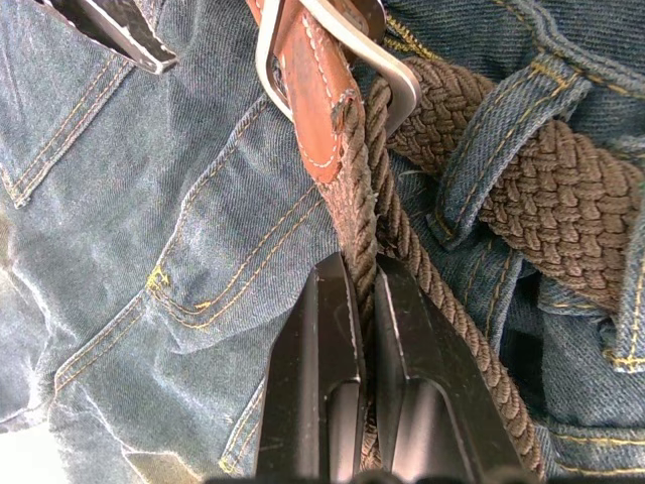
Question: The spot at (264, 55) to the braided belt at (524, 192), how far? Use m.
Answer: 0.067 m or so.

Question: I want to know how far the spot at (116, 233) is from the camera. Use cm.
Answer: 20.3 cm or so.

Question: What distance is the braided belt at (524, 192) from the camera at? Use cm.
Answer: Estimated at 8.5 cm.

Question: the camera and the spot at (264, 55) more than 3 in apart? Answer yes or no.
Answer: yes

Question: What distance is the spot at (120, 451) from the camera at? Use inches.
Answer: Maybe 9.8 in.

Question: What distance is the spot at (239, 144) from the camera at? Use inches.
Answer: 5.8 in.

